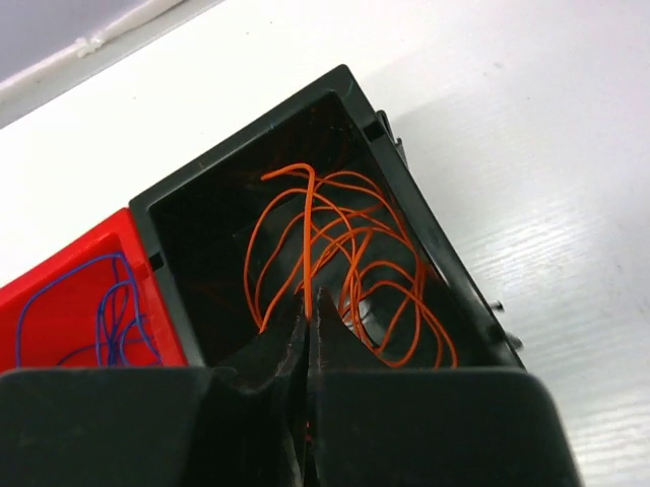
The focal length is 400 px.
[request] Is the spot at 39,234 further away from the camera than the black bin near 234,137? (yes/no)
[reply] yes
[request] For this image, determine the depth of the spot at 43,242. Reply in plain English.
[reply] The camera sees the spot at 43,242 at a depth of 0.301 m.
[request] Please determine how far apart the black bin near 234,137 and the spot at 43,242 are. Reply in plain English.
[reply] The direct distance between the black bin near 234,137 and the spot at 43,242 works out to 0.219 m.
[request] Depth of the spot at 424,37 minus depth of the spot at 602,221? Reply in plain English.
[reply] The additional distance from the camera to the spot at 424,37, beyond the spot at 602,221, is 0.038 m.
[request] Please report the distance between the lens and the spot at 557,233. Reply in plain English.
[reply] The picture puts the spot at 557,233 at a depth of 0.208 m.
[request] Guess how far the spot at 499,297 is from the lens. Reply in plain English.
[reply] From the viewpoint of this photo, the spot at 499,297 is 0.212 m away.
